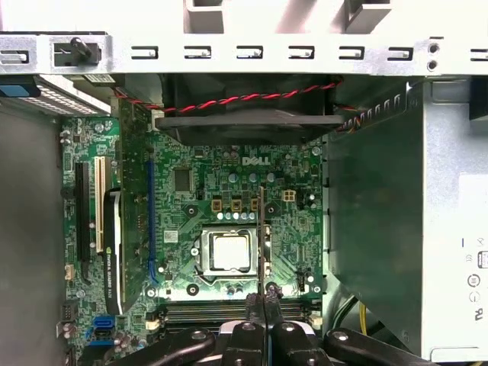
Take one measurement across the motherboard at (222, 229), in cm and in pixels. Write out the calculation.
Actual size ≈ 24.3 cm
Endpoints: (64, 228), (322, 230)
Size in the image = √((322 − 64)² + (230 − 228)²) = 258 px
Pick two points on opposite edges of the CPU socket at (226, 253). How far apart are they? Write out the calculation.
Actual size ≈ 4.7 cm
Endpoints: (226, 226), (226, 276)
Size in the image = 276 − 226 = 50 px
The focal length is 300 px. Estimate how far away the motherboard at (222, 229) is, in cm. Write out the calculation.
Distance from the camera = focal length × actual size ÷ size in the image = 300 × 24.3 ÷ 258 = 28.3 cm
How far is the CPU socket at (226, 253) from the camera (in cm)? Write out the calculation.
Distance from the camera = focal length × actual size ÷ size in the image = 300 × 4.7 ÷ 50 = 28.2 cm
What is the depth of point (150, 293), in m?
0.28
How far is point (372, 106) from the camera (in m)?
0.20
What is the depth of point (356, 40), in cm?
12.9
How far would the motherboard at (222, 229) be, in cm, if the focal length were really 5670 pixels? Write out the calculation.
Distance from the camera = focal length × actual size ÷ size in the image = 5670 × 24.3 ÷ 258 = 534.0 cm
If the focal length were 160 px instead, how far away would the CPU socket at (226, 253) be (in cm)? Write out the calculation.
Distance from the camera = focal length × actual size ÷ size in the image = 160 × 4.7 ÷ 50 = 15.0 cm
